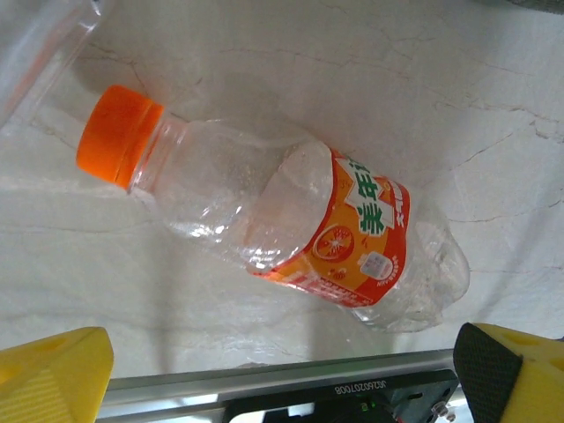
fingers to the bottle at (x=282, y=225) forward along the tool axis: 2.4 cm.
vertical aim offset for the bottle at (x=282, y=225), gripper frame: Up: 2.3 cm.
